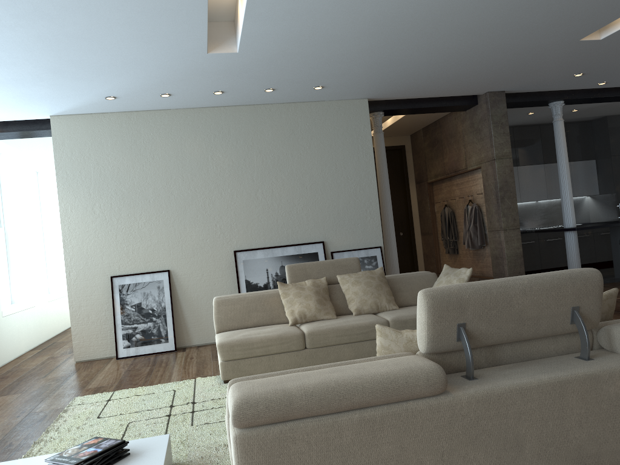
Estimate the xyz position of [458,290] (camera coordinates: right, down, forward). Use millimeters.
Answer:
(573, 223, 2071)

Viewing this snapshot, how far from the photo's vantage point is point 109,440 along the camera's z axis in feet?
9.04

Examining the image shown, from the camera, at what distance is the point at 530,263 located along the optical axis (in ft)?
33.3

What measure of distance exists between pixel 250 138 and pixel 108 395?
3609 millimetres

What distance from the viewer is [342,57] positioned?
549cm

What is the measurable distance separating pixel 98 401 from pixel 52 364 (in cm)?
248

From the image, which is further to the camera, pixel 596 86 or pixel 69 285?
pixel 596 86

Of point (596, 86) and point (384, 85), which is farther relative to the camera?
point (596, 86)

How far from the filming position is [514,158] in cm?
1064

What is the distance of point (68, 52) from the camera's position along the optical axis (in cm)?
461

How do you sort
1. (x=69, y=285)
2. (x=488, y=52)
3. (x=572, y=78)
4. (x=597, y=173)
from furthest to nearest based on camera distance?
(x=597, y=173)
(x=572, y=78)
(x=69, y=285)
(x=488, y=52)

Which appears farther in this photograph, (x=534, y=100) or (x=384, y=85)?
(x=534, y=100)

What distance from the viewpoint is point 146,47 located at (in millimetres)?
4689

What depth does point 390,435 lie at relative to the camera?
1820mm

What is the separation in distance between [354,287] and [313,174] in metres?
2.22

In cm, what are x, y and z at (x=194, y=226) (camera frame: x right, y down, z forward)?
(-145, -8, 677)

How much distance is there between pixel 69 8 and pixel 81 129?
2.94m

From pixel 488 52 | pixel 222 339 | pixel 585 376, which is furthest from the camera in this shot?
pixel 488 52

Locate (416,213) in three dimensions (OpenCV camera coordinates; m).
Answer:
(2.07, -0.37, 10.45)

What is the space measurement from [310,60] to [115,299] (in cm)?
363

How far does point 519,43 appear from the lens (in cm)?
566

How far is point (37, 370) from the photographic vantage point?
620cm

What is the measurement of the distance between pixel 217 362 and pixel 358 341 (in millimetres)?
1625
